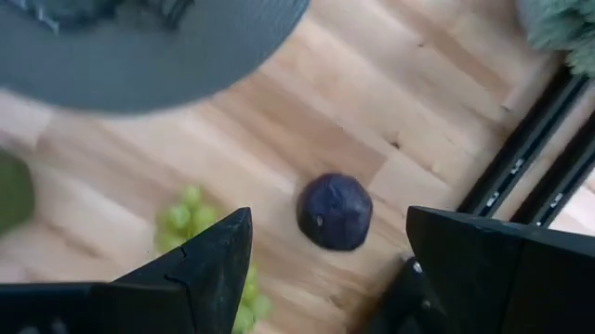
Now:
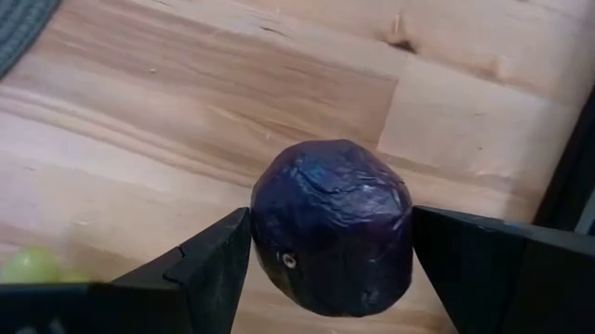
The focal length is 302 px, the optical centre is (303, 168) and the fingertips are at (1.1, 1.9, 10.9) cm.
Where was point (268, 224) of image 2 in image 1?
[314, 203]
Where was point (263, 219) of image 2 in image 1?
[312, 201]
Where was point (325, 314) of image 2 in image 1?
[328, 246]
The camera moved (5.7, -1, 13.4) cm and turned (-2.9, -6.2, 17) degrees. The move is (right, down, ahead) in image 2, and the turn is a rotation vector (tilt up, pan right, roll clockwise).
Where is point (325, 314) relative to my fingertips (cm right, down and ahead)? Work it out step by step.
In image 1: (328, 246)
Lens distortion: small
With the camera's turn undone = (328, 246) rotated by (2.9, 6.2, -17) degrees = (380, 216)
Disparity in y = 216 − 314 = -98 px
Pixels from centre = 216 − 168 = 48 px
Depth = (focal length × move down − pixels from centre × move ahead) ÷ disparity = (302 × (-1) − 48 × 13.4) ÷ (-98) = (-302 − 643.2) ÷ (-98) = -945.2 ÷ (-98) = 9.6 cm
Right of the camera = (x − centre x) × depth ÷ focal length = (325 − 303) × 9.6 ÷ 302 = 0.7 cm
Down from the camera = (y − centre y) × depth ÷ focal length = (314 − 168) × 9.6 ÷ 302 = 4.6 cm
Offset = (right, down, depth) − fingertips = (0.7, 4.6, 9.6) − (1.1, 1.9, 10.9) = (-0.4, 2.7, -1.3) cm
Would the fingertips close on that exact spot? no
